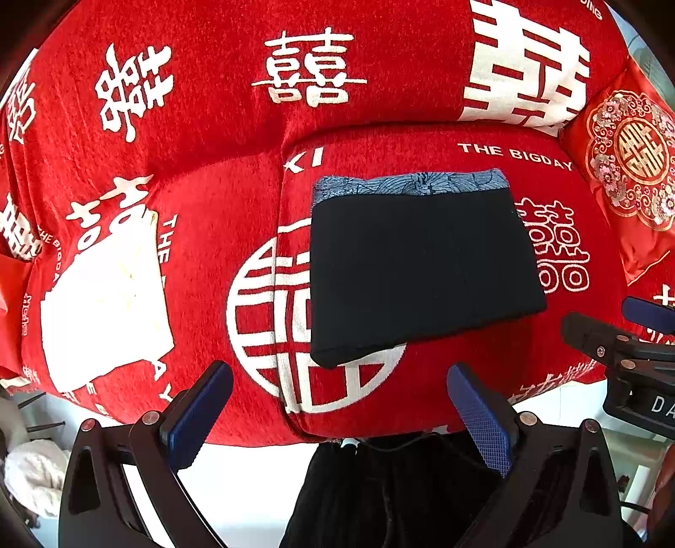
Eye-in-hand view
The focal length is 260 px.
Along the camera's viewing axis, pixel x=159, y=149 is 37 centimetres out.
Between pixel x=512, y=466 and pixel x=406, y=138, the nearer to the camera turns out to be pixel x=512, y=466.
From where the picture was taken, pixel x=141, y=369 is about 33 centimetres away.
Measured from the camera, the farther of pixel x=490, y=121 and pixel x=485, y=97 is pixel x=490, y=121.
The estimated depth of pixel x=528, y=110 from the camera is 33 centimetres.
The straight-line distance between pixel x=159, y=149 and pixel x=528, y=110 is 75 centimetres.
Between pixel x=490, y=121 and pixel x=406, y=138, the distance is 20 centimetres.
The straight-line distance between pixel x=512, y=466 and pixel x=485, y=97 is 53 centimetres.
